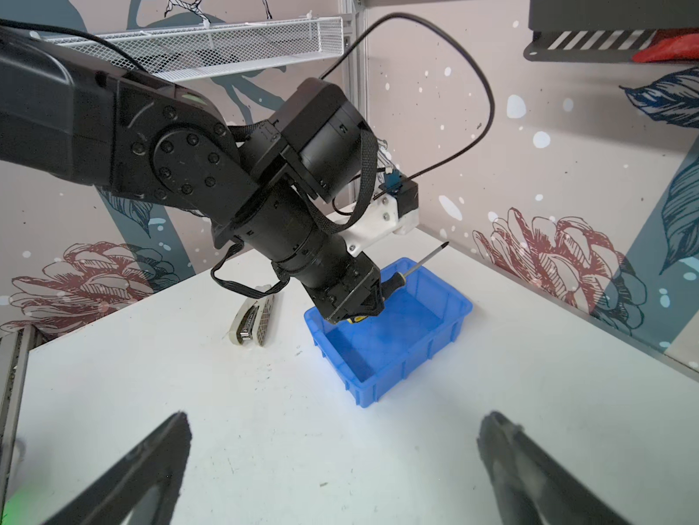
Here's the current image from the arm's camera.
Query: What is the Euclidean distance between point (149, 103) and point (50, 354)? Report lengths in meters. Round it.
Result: It's about 0.52 metres.
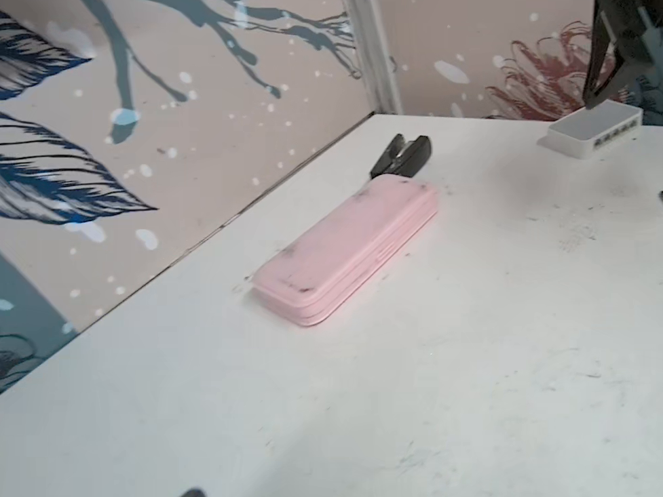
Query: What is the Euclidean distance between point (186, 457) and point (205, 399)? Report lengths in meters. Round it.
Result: It's about 0.05 metres.
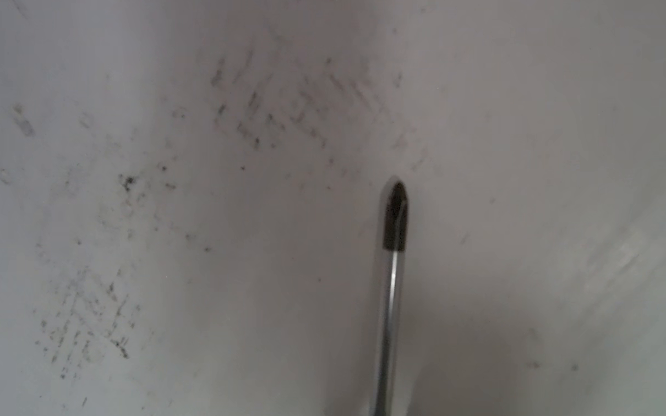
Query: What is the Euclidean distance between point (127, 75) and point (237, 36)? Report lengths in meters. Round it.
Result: It's about 0.03 metres.
